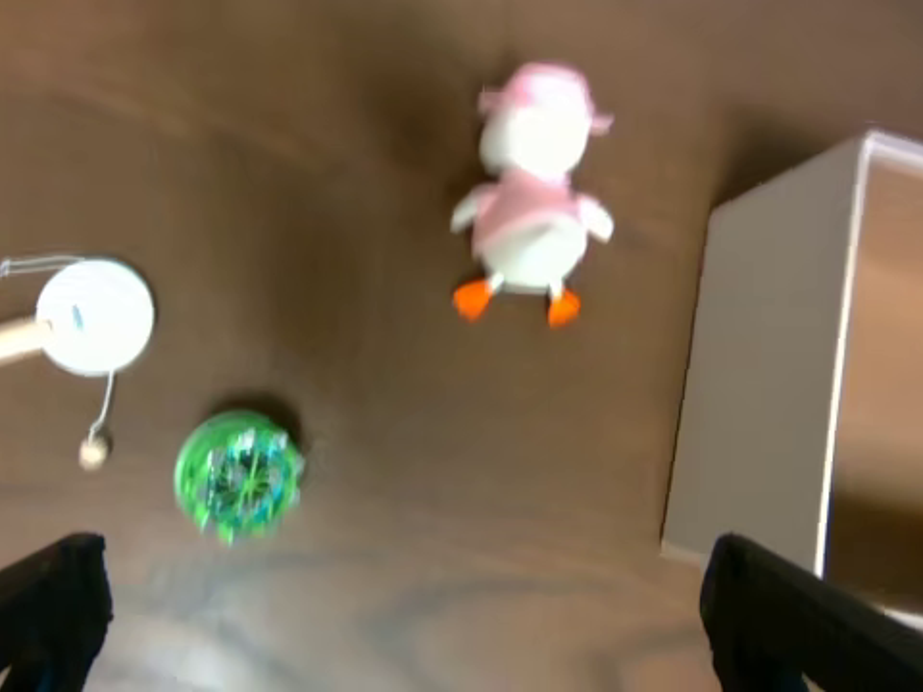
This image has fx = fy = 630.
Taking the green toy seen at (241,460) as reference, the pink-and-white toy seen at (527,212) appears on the right side in the photo.
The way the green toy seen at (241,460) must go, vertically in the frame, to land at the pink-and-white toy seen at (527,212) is up.
